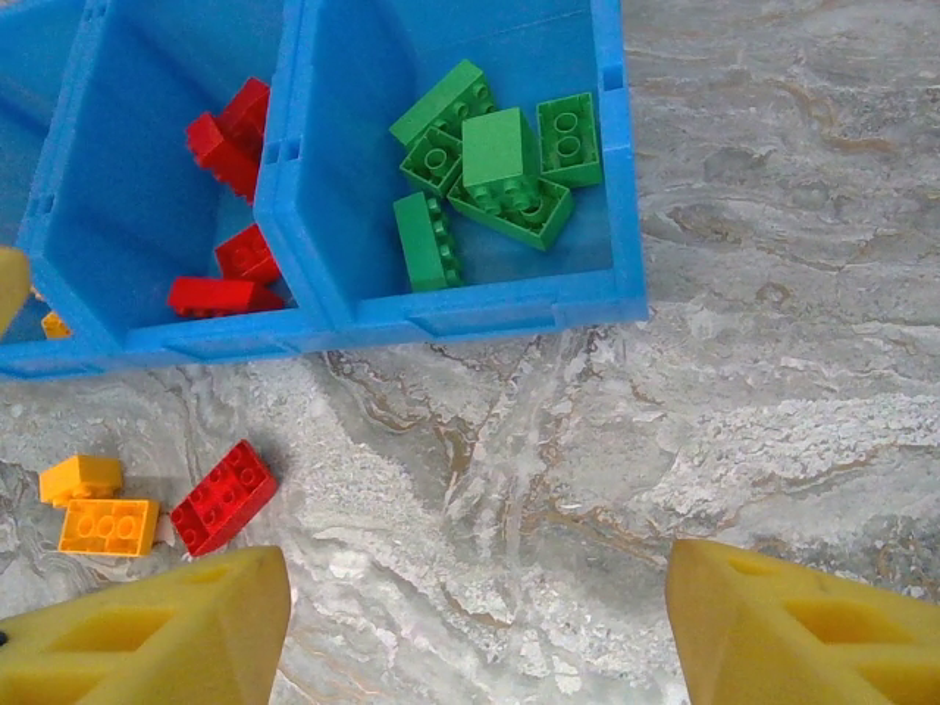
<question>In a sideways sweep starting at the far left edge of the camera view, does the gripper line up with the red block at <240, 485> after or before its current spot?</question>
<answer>before</answer>
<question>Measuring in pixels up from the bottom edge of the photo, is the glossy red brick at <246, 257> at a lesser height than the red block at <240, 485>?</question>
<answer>no</answer>
